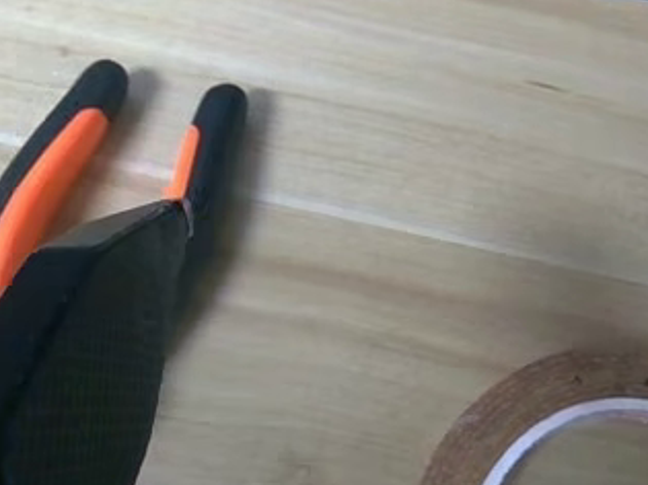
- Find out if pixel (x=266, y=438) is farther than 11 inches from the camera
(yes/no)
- No
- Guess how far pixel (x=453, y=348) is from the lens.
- Approx. 7.9 inches
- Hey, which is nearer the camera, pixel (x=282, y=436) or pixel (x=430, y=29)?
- Pixel (x=282, y=436)
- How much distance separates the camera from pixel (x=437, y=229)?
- Approx. 8.4 inches
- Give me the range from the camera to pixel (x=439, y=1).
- Approx. 9.7 inches
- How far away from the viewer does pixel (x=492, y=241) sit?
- Approx. 8.3 inches
